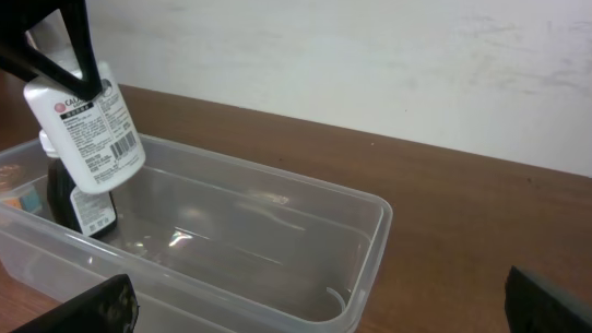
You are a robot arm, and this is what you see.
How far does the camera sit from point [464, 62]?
526 mm.

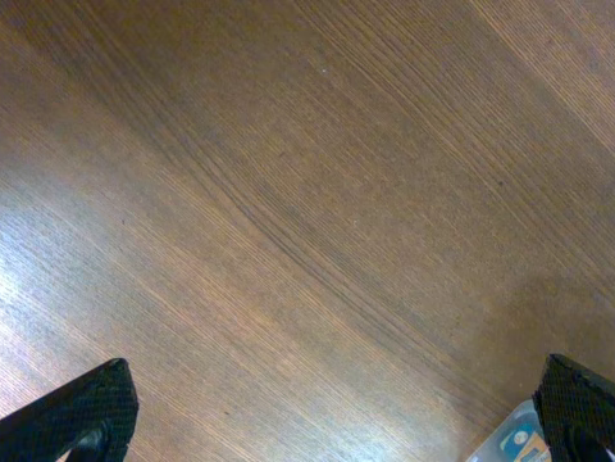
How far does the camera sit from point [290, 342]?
389 mm.

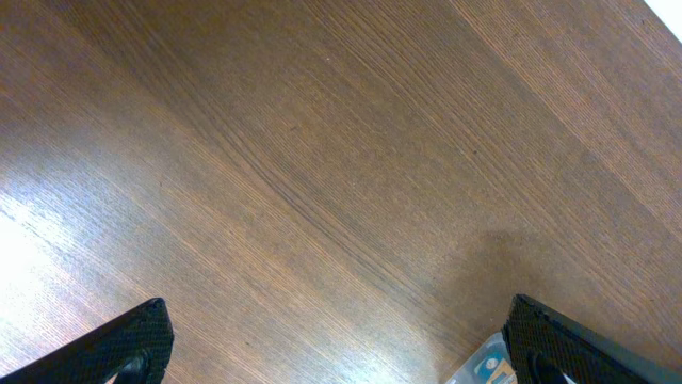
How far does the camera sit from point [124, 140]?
359 mm.

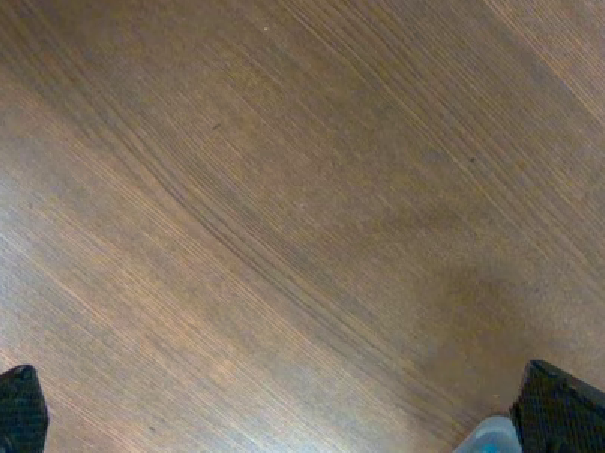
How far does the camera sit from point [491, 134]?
383 mm.

